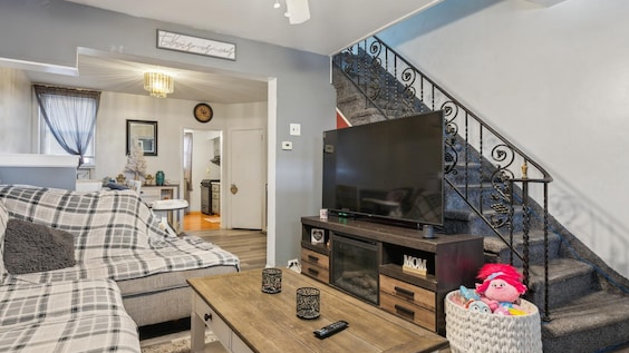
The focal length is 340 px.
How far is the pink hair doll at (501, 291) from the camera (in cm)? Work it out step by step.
Edge pixels: (475, 288), (527, 288)
Physical size parallel to the image plane ≈ 28.5 cm
Size in the image = 527 - 475 = 52 px
Distance from the camera = focal length · physical size / size in the image = 340 · 28.5 / 52 = 186.3 cm
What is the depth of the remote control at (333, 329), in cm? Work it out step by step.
Edge pixels: (314, 337), (348, 322)
Physical size parallel to the image plane ≈ 13.5 cm
Size in the image = √((348 - 314)² + (337 - 322)²) = 37 px
Distance from the camera = focal length · physical size / size in the image = 340 · 13.5 / 37 = 124.1 cm
